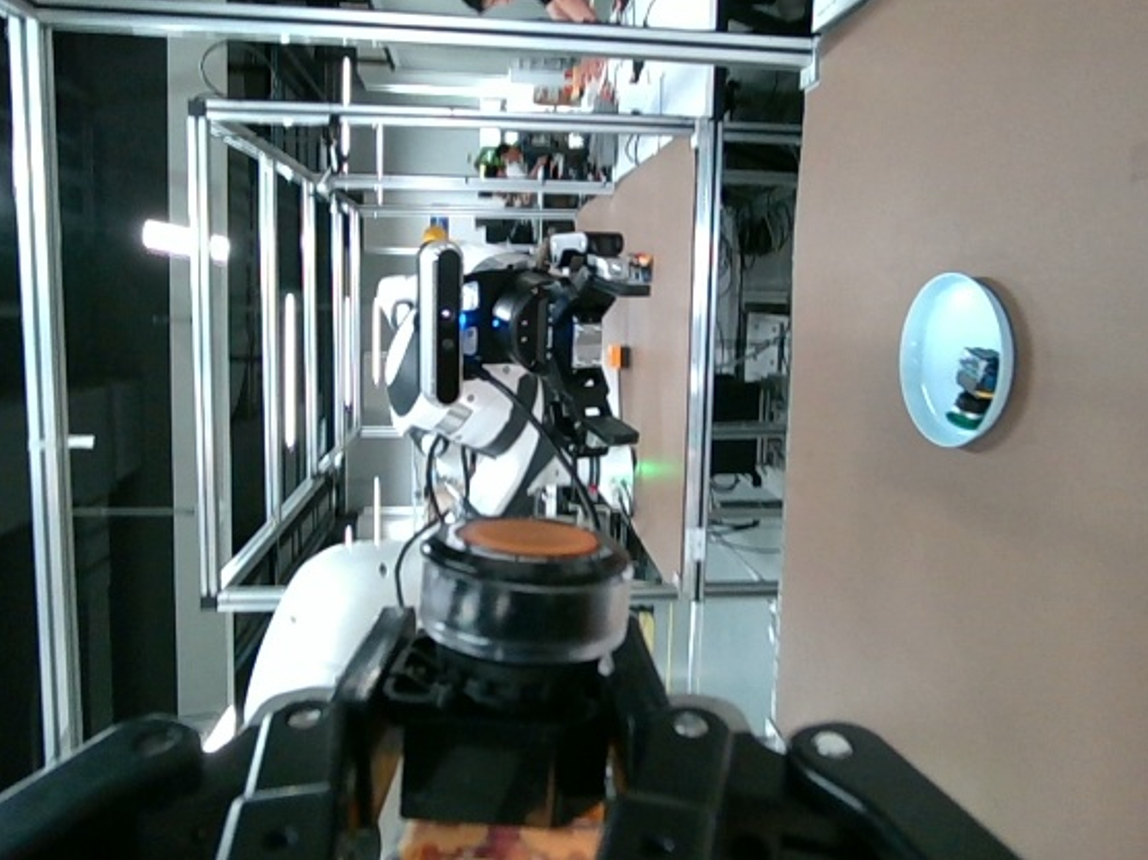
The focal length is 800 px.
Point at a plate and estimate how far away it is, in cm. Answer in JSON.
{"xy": [956, 331], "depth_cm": 84.3}
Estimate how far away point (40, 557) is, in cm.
121.0
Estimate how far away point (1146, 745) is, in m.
0.61
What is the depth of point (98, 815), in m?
0.10
